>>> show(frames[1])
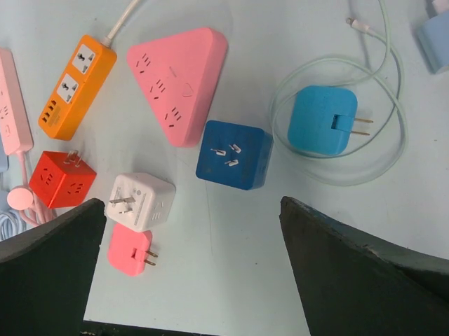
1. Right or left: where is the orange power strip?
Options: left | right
left
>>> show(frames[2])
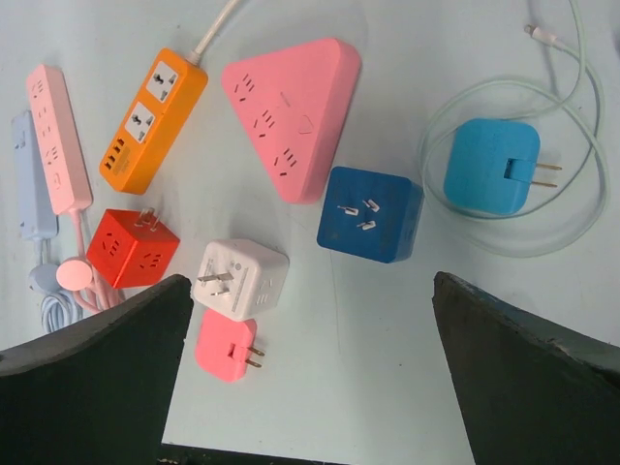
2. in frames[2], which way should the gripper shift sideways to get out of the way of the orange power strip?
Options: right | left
right
